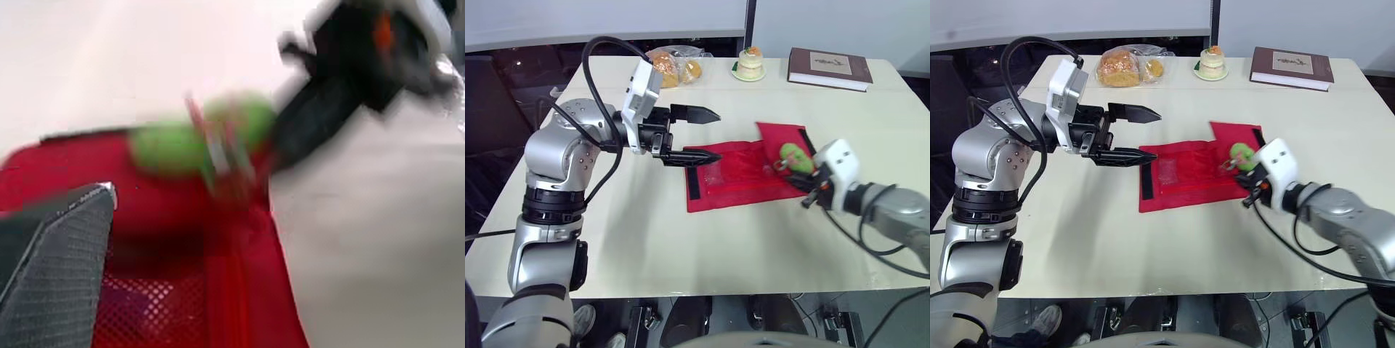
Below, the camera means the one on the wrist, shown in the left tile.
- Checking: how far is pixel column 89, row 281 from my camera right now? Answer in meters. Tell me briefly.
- I'd estimate 0.091 meters.
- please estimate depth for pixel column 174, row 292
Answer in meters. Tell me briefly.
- 0.319 meters.
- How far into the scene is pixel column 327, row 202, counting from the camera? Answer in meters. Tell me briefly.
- Depth: 0.369 meters.
